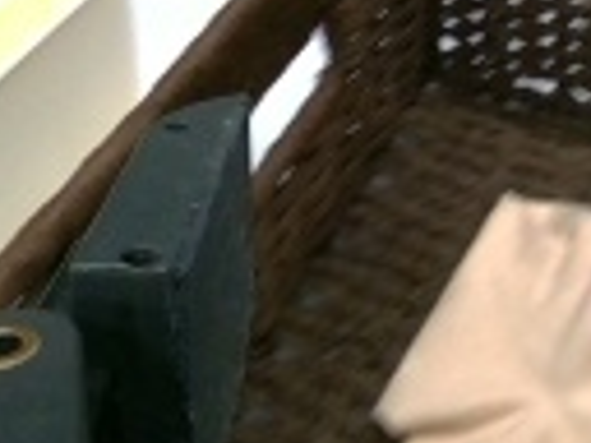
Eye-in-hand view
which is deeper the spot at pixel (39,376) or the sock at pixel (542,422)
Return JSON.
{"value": "sock at pixel (542,422)"}
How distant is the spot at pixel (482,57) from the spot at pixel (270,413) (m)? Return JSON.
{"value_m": 0.168}
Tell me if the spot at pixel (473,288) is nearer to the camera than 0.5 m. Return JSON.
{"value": true}
